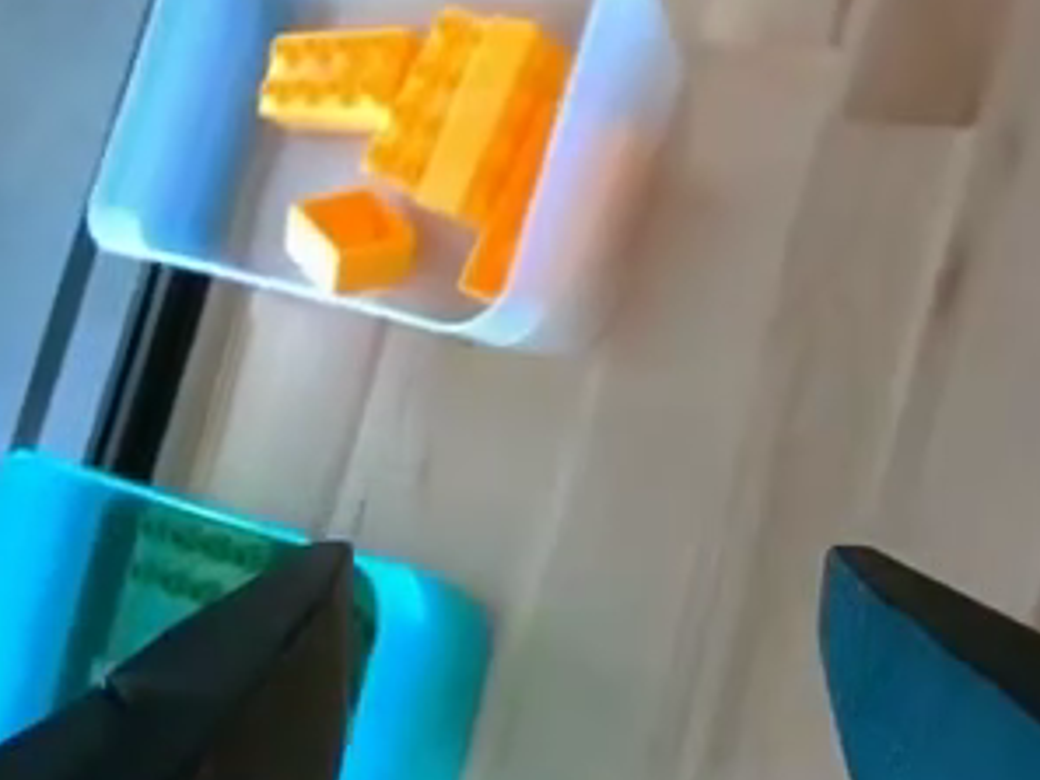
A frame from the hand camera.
Q1. For someone behind the camera facing the same way, is the orange block at x=334, y=68 on their left-hand side?
(A) yes
(B) no
A1. A

Q2. The orange block at x=334, y=68 would fall on which page of a book spread, right or left, if the image is printed mirrored?
(A) right
(B) left
A2. A

